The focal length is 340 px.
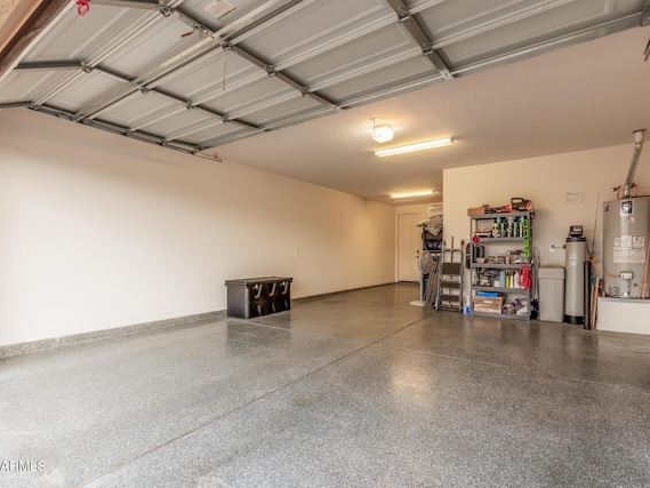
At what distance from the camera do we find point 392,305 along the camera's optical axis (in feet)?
24.2

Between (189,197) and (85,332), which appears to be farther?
(189,197)

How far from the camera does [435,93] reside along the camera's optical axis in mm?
3661

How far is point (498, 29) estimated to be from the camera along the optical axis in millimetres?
2439

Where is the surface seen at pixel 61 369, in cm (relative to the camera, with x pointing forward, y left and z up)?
(347, 270, -129)

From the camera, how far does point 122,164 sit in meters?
4.94

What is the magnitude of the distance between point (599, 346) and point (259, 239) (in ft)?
19.1

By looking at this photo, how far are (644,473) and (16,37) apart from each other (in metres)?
4.25

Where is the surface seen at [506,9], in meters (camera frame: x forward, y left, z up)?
(2.24, -1.23, 1.58)

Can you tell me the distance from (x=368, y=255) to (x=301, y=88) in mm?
7984

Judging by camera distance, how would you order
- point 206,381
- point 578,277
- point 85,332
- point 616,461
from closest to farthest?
point 616,461, point 206,381, point 85,332, point 578,277

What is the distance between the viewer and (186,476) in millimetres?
1803

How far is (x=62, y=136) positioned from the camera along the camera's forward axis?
14.2ft

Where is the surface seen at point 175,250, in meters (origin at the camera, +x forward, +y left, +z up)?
(5.58, 2.47, -0.11)

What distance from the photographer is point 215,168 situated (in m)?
6.25

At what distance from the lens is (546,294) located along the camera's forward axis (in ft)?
18.6

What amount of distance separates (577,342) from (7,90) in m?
6.95

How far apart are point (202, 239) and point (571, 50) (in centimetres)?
556

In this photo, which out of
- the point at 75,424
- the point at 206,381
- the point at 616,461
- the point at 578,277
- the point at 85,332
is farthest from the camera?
the point at 578,277

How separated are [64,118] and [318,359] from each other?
416 centimetres

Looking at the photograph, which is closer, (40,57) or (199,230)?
(40,57)

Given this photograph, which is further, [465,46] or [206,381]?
[206,381]

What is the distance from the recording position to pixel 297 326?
5.43 m
